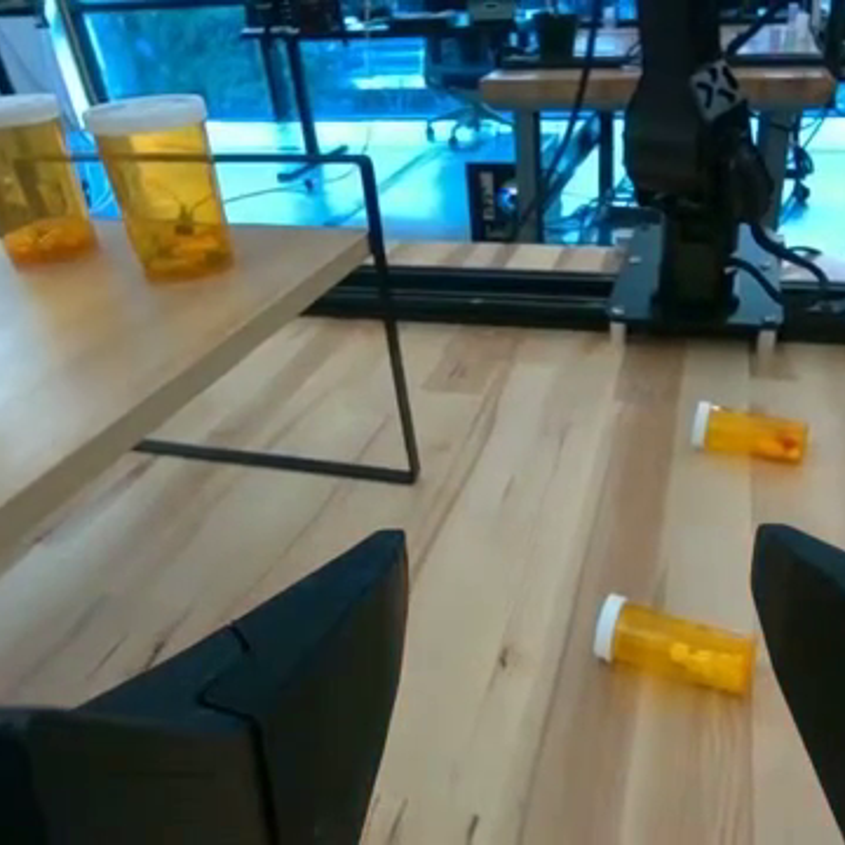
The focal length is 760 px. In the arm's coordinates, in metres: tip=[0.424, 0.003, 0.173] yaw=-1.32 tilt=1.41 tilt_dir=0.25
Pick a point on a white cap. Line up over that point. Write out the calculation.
White cap: at (24, 109)
Spot straight below the gripper: below the picture
Error right in the picture ≈ -0.215 m
Error up in the picture ≈ 0.258 m
Picture right, in the arm's axes = (cos(yaw), sin(yaw)) = (cos(-1.32), sin(-1.32)) = (0.248, -0.969)
Picture up, in the arm's axes = (-sin(yaw), cos(yaw)) = (0.969, 0.248)
Move = error right × picture right + error up × picture up = -0.215 × (0.248, -0.969) + 0.258 × (0.969, 0.248) = (0.197, 0.272) m
Goal = tip + move = (0.424, 0.003) + (0.197, 0.272) = (0.621, 0.275) m
Length of the move = √(0.197² + 0.272²) = 0.336 m
Lined up already (within 0.02 m)? 0.336 ≥ 0.02, so no
